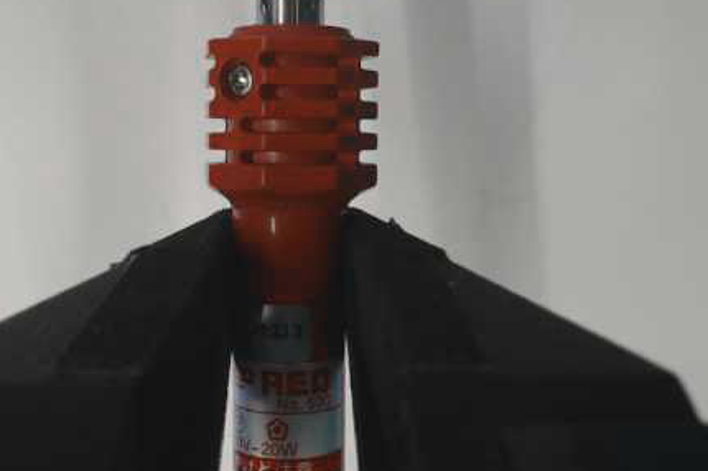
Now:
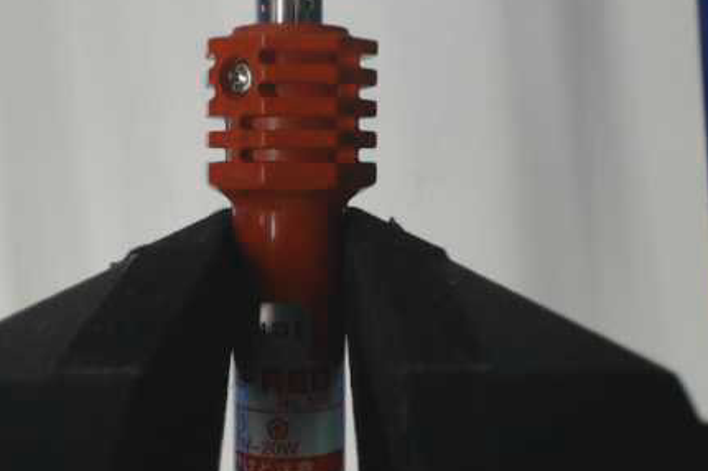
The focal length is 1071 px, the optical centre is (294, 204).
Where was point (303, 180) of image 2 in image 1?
moved
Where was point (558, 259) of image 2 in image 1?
[634, 297]
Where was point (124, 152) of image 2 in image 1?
[96, 163]
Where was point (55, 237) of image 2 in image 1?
[9, 266]
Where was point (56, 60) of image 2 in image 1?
[5, 43]
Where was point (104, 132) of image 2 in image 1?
[70, 138]
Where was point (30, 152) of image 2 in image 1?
out of view
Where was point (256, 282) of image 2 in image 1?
moved
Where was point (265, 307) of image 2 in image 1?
moved
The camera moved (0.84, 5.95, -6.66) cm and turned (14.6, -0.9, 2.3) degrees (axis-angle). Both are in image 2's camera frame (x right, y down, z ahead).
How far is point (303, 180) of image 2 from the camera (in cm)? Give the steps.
Same point in image 1: it moved, so can't triangulate
Estimated depth ≈ 14.5 cm
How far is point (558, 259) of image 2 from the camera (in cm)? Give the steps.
Same point in image 1: (634, 297)
Lens distortion: small
Corrected for the turn = (634, 297) rotated by (-14.6, 0.9, -2.3) degrees = (682, 570)
Disparity in y = 570 - 259 = 311 px
Pixels from centre = 570 - 204 = 366 px
Depth = (focal length · move down - pixels from centre · move ahead) / disparity = (1071 · 5.95 - 366 · (-6.66)) / 311 = (6372.45 - (-2437.56)) / 311 = 8810.01 / 311 = 28.3 cm
